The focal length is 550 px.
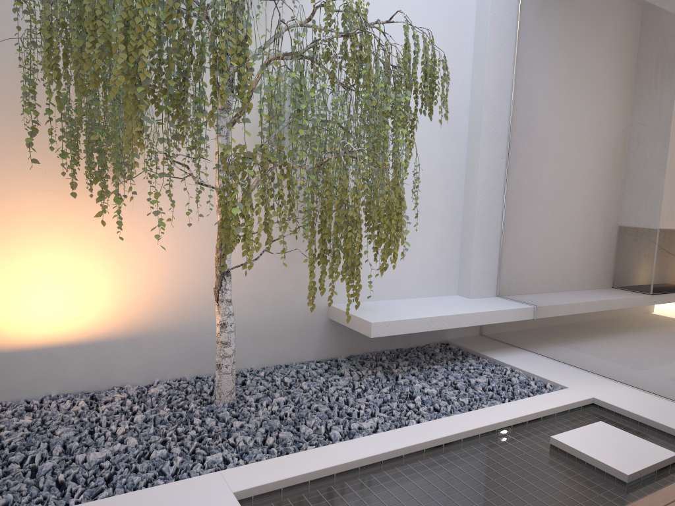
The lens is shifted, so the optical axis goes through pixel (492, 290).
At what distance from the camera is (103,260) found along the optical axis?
3.19 m

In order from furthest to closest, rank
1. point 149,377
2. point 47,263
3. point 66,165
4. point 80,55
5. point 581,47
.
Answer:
point 581,47, point 149,377, point 47,263, point 66,165, point 80,55

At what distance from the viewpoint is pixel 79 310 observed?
10.4ft

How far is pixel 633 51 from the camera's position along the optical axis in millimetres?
3672

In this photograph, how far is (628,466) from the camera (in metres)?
2.60

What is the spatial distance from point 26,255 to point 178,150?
1.51 metres

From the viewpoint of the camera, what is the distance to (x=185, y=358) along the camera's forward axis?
11.6 feet

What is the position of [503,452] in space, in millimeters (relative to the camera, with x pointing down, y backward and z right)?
(815, -2791, 68)

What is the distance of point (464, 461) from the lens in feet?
8.75

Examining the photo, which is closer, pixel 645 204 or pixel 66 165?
pixel 66 165

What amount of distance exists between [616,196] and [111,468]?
3193 mm

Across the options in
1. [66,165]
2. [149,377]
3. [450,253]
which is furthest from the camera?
[450,253]

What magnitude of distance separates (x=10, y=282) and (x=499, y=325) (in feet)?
10.7

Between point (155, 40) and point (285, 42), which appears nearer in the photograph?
point (155, 40)

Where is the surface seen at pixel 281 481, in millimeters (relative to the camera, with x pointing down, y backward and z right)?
(795, -2308, -867)

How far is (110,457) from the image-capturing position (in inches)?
97.7

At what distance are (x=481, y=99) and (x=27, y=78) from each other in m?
2.88

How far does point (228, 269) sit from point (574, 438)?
2.13m

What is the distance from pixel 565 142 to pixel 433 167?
3.51 ft

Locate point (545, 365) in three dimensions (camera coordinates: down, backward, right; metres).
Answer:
(0.57, -4.20, 0.40)

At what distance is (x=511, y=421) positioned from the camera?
10.2 feet

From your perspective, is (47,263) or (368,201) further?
(47,263)

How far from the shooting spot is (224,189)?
2409mm
